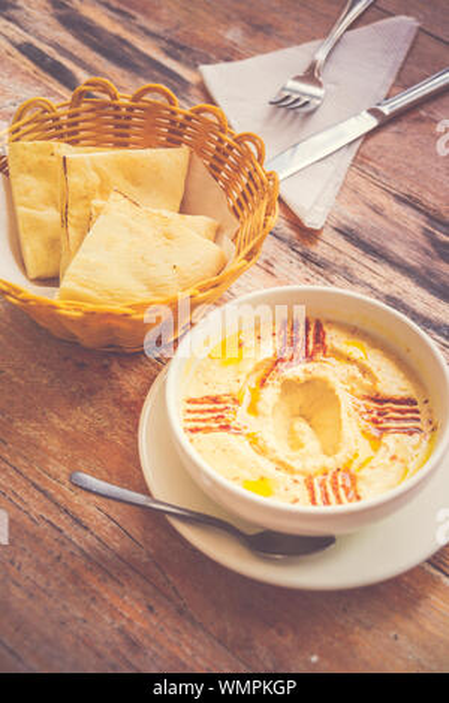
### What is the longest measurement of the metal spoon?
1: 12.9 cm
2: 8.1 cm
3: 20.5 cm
1

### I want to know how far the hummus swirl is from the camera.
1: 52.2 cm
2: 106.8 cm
1

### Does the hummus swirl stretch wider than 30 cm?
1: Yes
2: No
2

